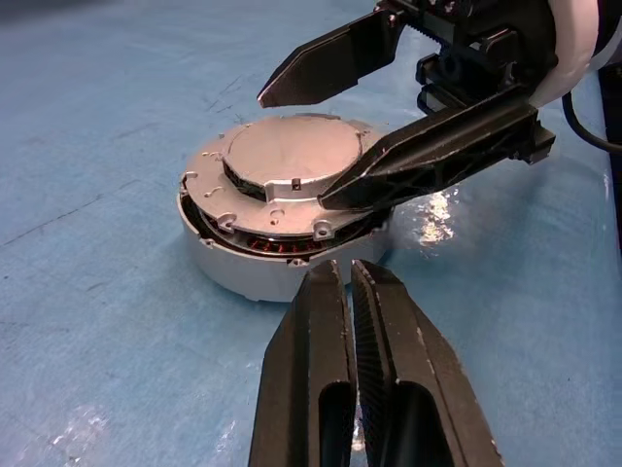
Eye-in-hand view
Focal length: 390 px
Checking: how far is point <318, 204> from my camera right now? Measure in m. 0.142
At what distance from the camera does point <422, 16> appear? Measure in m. 0.157
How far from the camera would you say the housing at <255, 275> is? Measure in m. 0.140
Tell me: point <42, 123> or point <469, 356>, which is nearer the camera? point <469, 356>
